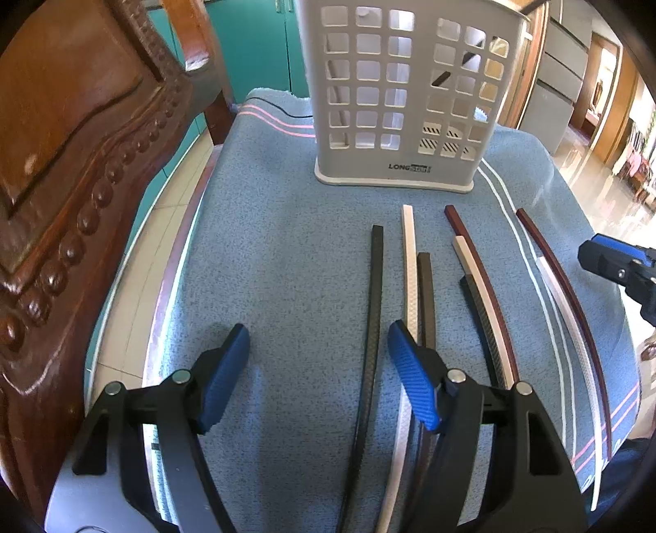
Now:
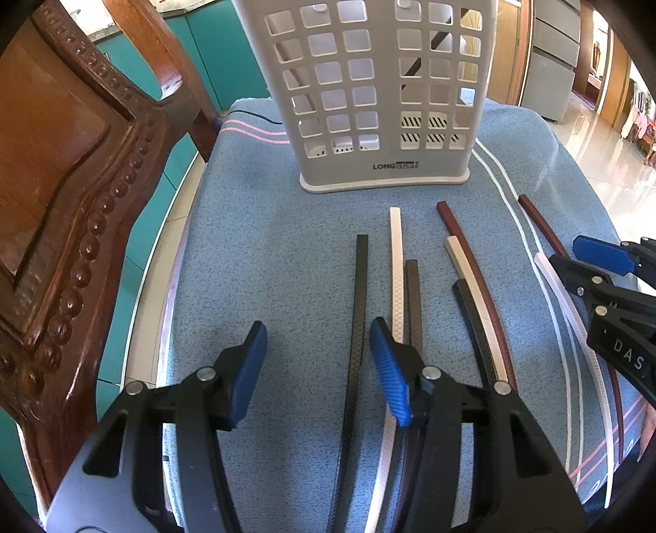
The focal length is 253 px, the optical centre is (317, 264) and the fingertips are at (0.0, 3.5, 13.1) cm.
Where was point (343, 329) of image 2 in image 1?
[359, 312]
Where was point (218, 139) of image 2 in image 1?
[237, 120]
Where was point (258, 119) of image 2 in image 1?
[276, 109]
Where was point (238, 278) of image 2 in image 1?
[251, 256]
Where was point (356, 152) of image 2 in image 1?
[377, 149]
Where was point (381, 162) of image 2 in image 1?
[397, 162]
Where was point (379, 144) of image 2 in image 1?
[399, 145]
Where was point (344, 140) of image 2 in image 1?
[368, 136]
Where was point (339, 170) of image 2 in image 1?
[357, 165]
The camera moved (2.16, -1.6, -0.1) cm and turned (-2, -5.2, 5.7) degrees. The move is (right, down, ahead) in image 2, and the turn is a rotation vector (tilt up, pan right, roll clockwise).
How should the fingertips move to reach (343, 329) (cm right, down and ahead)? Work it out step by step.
Match in image 1: (359, 312)
Lens distortion: small
Without the rotation = (359, 312) rotated by (2, 5.2, -5.7) degrees = (387, 298)
Shift in x = 387 − 343 = 44 px
Pixels from centre = 387 − 317 = 70 px
Depth = (focal length × move right − pixels from centre × move ahead) ÷ shift = (253 × 2.16 − 70 × (-0.1)) ÷ 44 = (546.48 − (-7)) ÷ 44 = 553.48 ÷ 44 = 12.6 cm
Right of the camera = (x − centre x) × depth ÷ focal length = (343 − 317) × 12.6 ÷ 253 = 1.3 cm
Down from the camera = (y − centre y) × depth ÷ focal length = (329 − 264) × 12.6 ÷ 253 = 3.2 cm
Offset = (right, down, depth) − fingertips = (1.3, 3.2, 12.6) − (0.0, 3.5, 13.1) = (1.3, -0.3, -0.5) cm
Would closing now pinch that exact spot? yes
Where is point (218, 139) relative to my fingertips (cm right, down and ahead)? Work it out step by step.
Match in image 1: (237, 120)
Lens distortion: noticeable, but triangulation still works here
Without the rotation = (237, 120) rotated by (2, 5.2, -5.7) degrees = (246, 120)
Shift in x = 246 − 218 = 28 px
Pixels from centre = 246 − 317 = -71 px
Depth = (focal length × move right − pixels from centre × move ahead) ÷ shift = (253 × 2.16 − (-71) × (-0.1)) ÷ 28 = (546.48 − 7.1) ÷ 28 = 539.38 ÷ 28 = 19.3 cm
Right of the camera ≈ -8.8 cm
Down from the camera ≈ -11.2 cm
Offset = (right, down, depth) − fingertips = (-8.8, -11.2, 19.3) − (0.0, 3.5, 13.1) = (-8.8, -14.7, 6.2) cm
Would closing now pinch that exact spot? no
